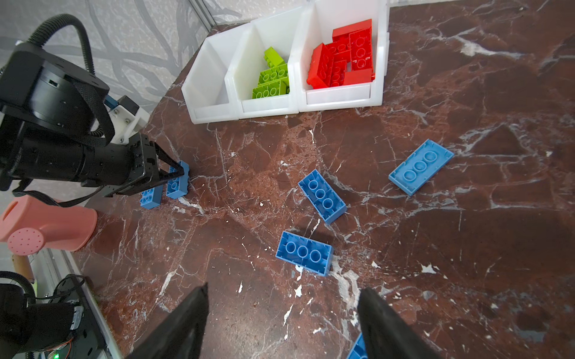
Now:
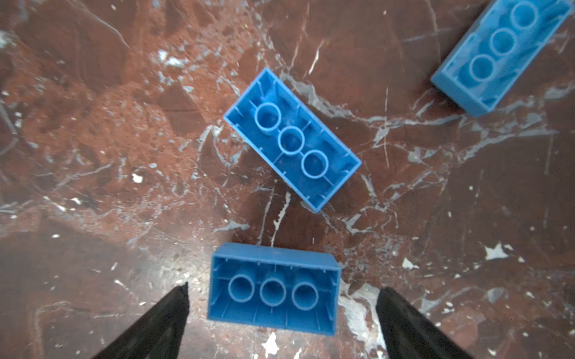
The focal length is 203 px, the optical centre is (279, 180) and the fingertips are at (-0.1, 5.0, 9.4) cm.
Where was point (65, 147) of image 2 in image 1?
[240, 190]
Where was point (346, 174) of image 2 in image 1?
[339, 208]
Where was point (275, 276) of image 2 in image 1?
[304, 245]
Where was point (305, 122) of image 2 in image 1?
[328, 188]
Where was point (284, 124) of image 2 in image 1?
[318, 188]
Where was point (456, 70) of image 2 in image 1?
[396, 175]
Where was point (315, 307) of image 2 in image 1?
[319, 262]
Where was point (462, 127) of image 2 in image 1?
[407, 200]
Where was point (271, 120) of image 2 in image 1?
[314, 186]
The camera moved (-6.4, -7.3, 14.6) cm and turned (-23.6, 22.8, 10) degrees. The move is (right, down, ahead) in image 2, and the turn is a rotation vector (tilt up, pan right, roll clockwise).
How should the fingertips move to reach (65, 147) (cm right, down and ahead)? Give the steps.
Match in image 1: (240, 190)
Lens distortion: small
Without the rotation = (240, 190) rotated by (23.6, -22.8, -10) degrees = (131, 113)
Disparity in x = 131 - 65 = 66 px
Pixels from centre = 131 - 279 = -148 px
Depth = (focal length * move right - pixels from centre * move ahead) / disparity = (203 * (-6.4) - (-148) * 14.6) / 66 = (-1299.2 - (-2160.8)) / 66 = 861.6 / 66 = 13.1 cm
Right of the camera = (x - centre x) * depth / focal length = (65 - 279) * 13.1 / 203 = -13.8 cm
Down from the camera = (y - centre y) * depth / focal length = (147 - 180) * 13.1 / 203 = -2.1 cm
From the fingertips = (right, down, depth) - fingertips = (-13.8, -2.1, 13.1) - (-0.1, 5.0, 9.4) = (-13.7, -7.1, 3.7) cm
Would the fingertips close on that exact spot? no
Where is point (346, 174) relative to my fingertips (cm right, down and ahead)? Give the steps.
Match in image 1: (339, 208)
Lens distortion: small
Without the rotation = (339, 208) rotated by (23.6, -22.8, -10) degrees = (253, 119)
Disparity in x = 253 - 346 = -93 px
Pixels from centre = 253 - 279 = -26 px
Depth = (focal length * move right - pixels from centre * move ahead) / disparity = (203 * (-6.4) - (-26) * 14.6) / (-93) = (-1299.2 - (-379.6)) / (-93) = -919.6 / (-93) = 9.9 cm
Right of the camera = (x - centre x) * depth / focal length = (346 - 279) * 9.9 / 203 = 3.3 cm
Down from the camera = (y - centre y) * depth / focal length = (174 - 180) * 9.9 / 203 = -0.3 cm
From the fingertips = (right, down, depth) - fingertips = (3.3, -0.3, 9.9) - (-0.1, 5.0, 9.4) = (3.4, -5.3, 0.5) cm
Would the fingertips close on that exact spot? no
